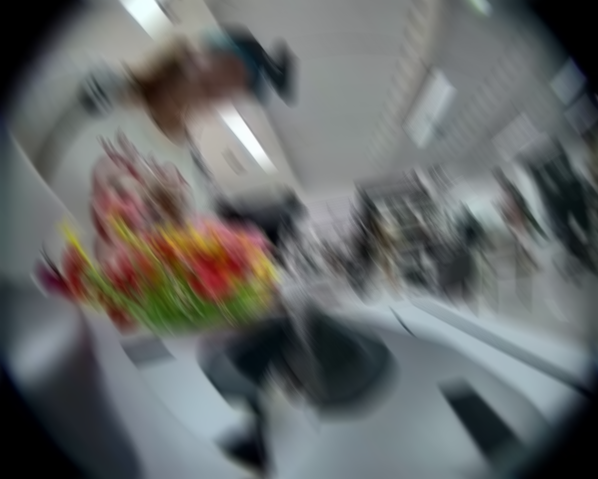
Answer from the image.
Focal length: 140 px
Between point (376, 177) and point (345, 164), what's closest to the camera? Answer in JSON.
{"result": "point (345, 164)"}
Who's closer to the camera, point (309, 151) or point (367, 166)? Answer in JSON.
{"result": "point (309, 151)"}
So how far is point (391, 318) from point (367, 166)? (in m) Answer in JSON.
{"result_m": 3.83}
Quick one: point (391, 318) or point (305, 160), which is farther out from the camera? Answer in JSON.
{"result": "point (305, 160)"}
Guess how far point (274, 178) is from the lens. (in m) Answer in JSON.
{"result_m": 3.26}
